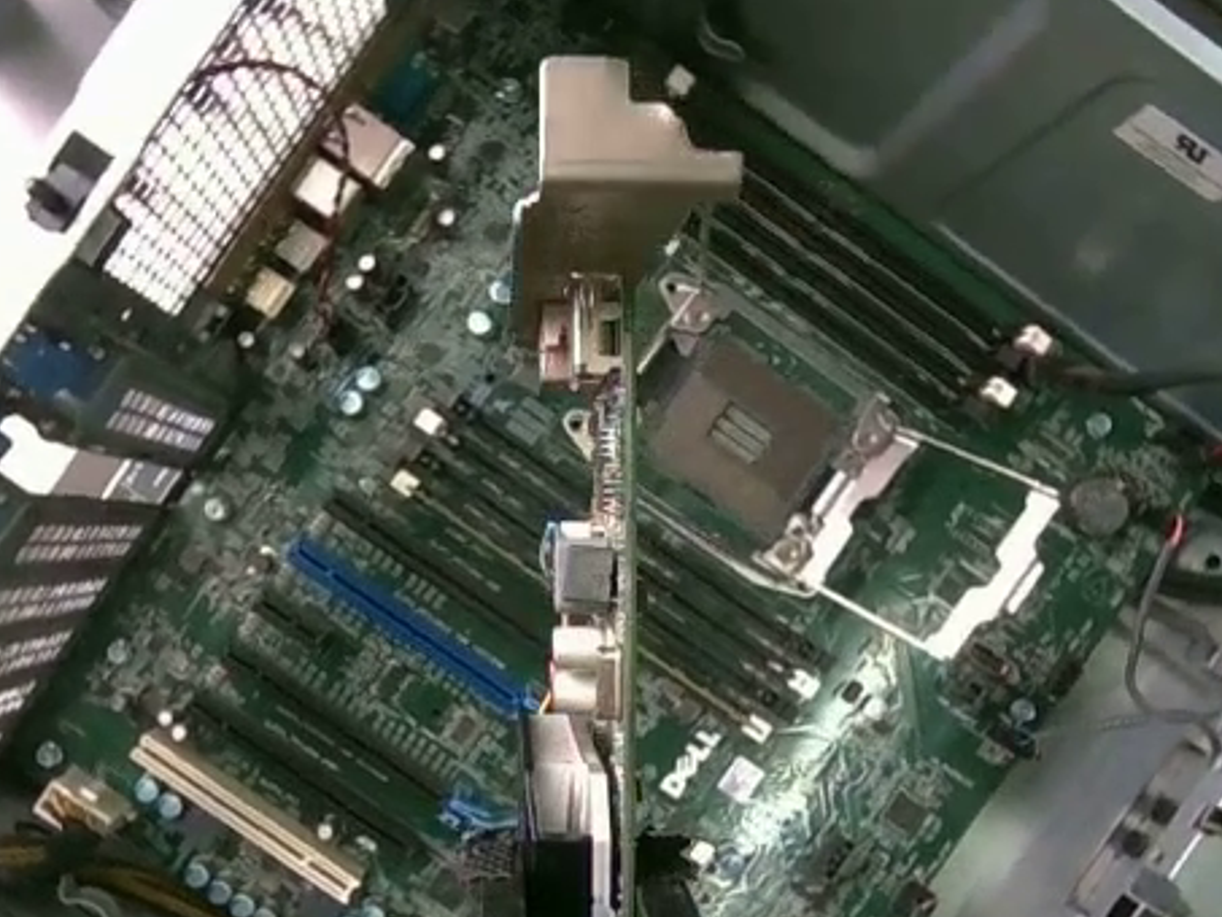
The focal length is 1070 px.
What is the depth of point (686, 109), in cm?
35.0
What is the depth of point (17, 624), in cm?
29.2
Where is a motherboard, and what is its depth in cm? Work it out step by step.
Location: (306, 681)
Endpoints: (192, 312), (951, 846)
Size in pixels = √((951 − 192)² + (846 − 312)²) = 928 px
Physical size ≈ 30.5 cm
Distance = focal length × physical size ÷ size in pixels = 1070 × 30.5 ÷ 928 = 35.2 cm
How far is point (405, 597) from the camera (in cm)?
35.6
